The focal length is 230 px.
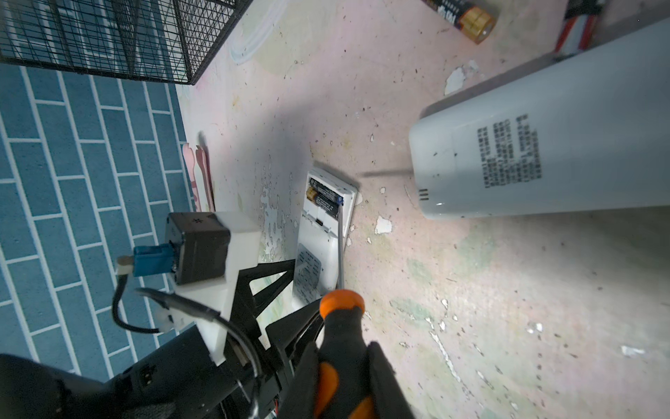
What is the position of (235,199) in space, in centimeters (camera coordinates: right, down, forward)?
(-16.9, -3.0, 37.8)

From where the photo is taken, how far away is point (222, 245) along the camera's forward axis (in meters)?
0.128

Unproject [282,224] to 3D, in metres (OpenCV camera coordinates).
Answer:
(-0.071, 0.006, 0.288)

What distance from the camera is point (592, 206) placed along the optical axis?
0.089 meters

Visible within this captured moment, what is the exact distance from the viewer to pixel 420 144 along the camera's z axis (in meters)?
0.129

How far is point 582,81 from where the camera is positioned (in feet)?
0.273

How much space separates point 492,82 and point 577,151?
0.050 metres

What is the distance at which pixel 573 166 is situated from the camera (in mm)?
89

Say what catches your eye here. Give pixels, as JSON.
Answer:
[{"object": "black-and-orange screwdriver handle", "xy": [340, 326]}]

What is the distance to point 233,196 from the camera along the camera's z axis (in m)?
0.382

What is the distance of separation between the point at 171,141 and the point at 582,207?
69.6 centimetres

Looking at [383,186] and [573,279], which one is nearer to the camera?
[573,279]

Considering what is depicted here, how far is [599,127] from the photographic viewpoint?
0.269 feet

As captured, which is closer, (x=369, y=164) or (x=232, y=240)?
(x=232, y=240)

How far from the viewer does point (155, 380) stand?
0.464 ft

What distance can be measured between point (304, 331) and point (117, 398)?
11.2 centimetres

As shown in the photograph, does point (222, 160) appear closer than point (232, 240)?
No

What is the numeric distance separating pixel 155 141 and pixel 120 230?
0.195 metres
